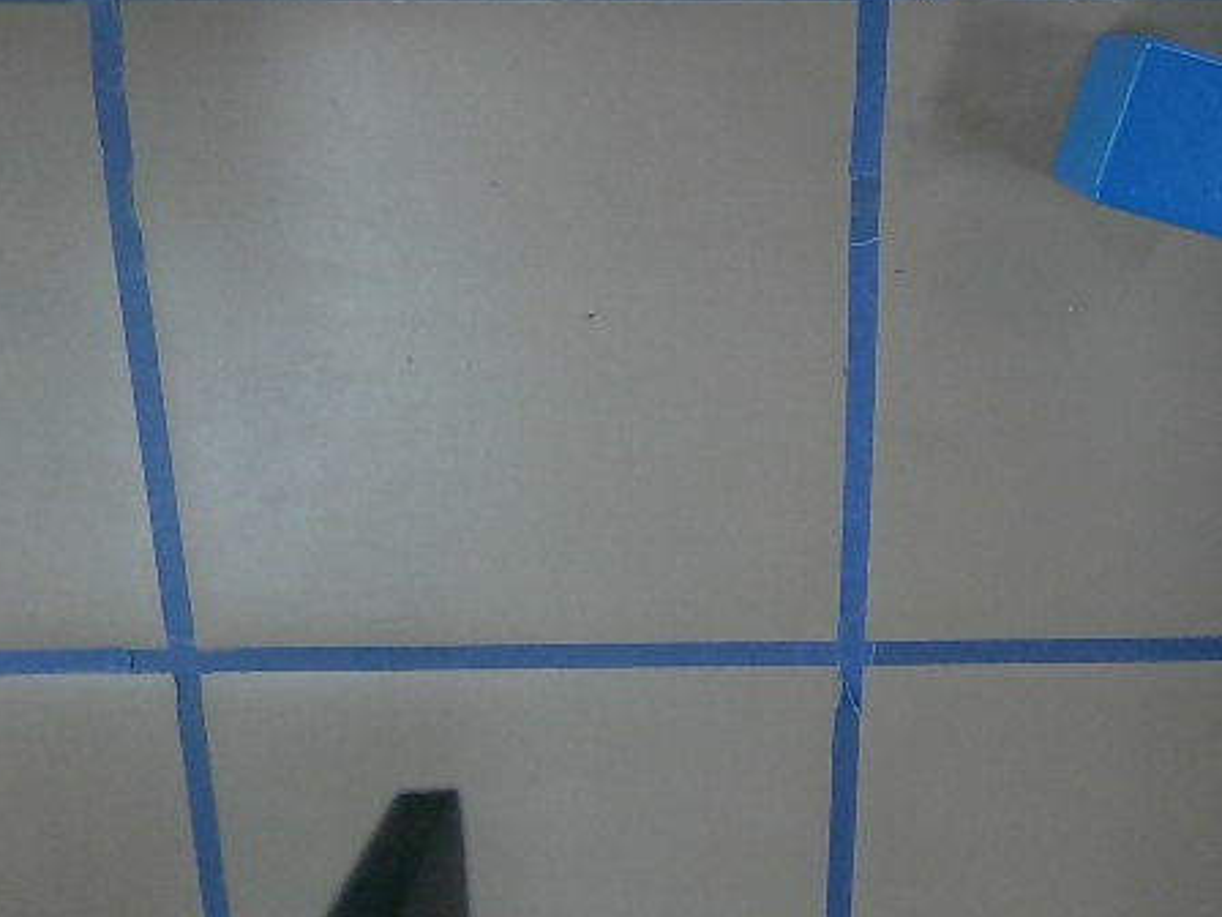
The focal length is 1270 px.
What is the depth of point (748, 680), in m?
0.473
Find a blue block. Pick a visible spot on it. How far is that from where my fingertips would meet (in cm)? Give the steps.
Where the fingertips would meet: pixel (840, 811), depth: about 16.0 cm
Blue block: pixel (1174, 135), depth: about 37.0 cm
Ahead = object depth - fingertip depth = 37.0 - 16.0 = 21.0 cm
Right of the fingertips: about 11.3 cm
Down from the fingertips: about -12.2 cm
Total distance = sqrt(ahead^2 + right^2 + down^2) = sqrt(21.0^2 + 11.3^2 + (-12.2)^2) = 26.8 cm
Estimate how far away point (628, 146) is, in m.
0.418
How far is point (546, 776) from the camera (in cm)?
48.1
